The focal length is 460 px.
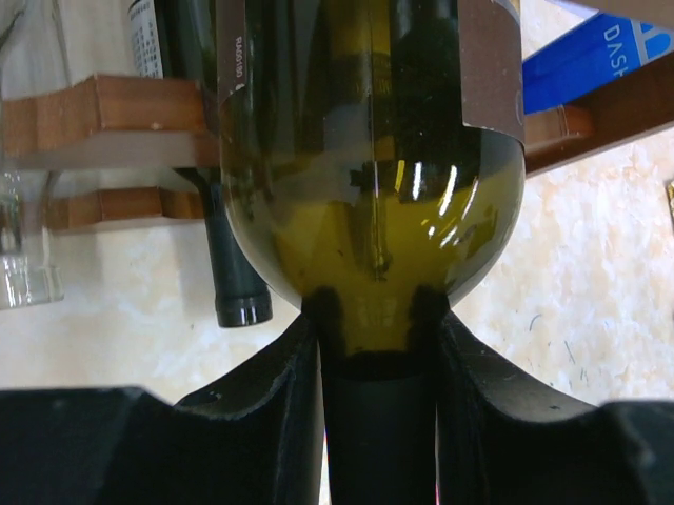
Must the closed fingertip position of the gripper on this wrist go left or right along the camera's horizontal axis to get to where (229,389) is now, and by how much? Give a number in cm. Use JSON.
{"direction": "left", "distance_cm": 3.3}

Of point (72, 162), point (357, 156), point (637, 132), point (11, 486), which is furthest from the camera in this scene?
point (637, 132)

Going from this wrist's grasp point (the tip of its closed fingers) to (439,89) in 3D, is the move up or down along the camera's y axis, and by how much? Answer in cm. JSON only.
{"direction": "up", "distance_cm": 5.0}

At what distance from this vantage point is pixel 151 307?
0.262 m

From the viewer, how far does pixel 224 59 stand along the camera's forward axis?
0.325ft

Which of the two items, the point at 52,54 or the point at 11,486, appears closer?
the point at 11,486

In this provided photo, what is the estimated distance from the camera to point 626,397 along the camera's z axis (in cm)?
43.1

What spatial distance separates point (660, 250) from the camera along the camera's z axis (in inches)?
19.58

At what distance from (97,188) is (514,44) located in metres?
0.202

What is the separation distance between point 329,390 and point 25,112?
109 millimetres

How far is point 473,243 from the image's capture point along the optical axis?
0.302ft

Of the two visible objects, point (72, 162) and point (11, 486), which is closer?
point (11, 486)

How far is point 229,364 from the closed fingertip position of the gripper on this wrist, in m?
0.155

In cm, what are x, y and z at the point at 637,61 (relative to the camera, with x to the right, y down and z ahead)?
(15.9, -10.1, 22.4)

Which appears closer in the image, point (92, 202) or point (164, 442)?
point (164, 442)

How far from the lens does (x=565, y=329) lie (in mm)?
405

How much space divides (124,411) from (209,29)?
21.0 centimetres

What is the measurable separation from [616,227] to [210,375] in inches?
17.10

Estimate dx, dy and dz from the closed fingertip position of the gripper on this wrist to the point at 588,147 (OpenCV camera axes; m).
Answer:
(0.115, -0.073, 0.072)

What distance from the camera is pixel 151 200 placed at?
23.1cm

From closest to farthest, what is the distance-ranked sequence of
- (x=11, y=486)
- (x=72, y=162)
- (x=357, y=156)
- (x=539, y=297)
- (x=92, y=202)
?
(x=11, y=486)
(x=357, y=156)
(x=72, y=162)
(x=92, y=202)
(x=539, y=297)

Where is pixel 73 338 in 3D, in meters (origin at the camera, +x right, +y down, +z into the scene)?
(-0.134, 0.044, 0.244)

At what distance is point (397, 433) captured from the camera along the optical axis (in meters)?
0.101

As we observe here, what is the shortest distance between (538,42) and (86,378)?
491 millimetres

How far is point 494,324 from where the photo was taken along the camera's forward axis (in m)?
0.368

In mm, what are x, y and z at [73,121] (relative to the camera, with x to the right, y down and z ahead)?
(-70, -35, 127)

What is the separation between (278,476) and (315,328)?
0.047m
